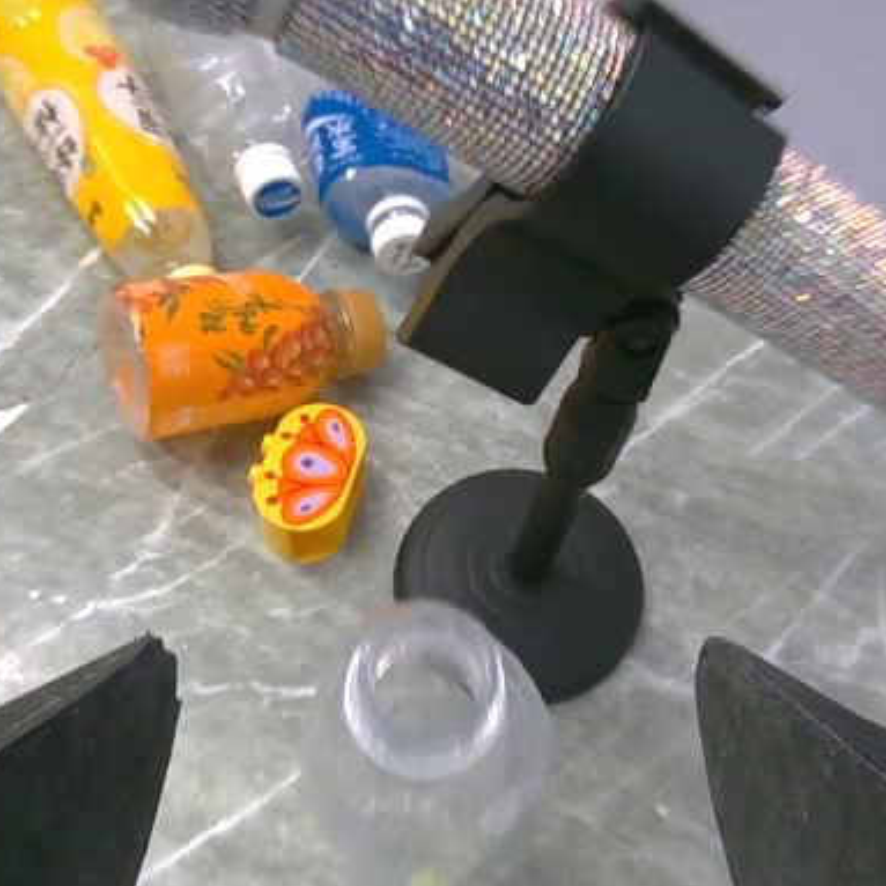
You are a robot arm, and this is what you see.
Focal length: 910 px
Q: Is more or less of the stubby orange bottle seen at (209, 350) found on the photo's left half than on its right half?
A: more
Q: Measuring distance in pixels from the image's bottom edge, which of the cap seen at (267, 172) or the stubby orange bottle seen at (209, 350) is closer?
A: the stubby orange bottle
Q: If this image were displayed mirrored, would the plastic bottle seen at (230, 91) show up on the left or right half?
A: right
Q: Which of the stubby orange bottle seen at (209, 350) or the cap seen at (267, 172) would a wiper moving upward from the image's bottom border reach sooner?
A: the stubby orange bottle
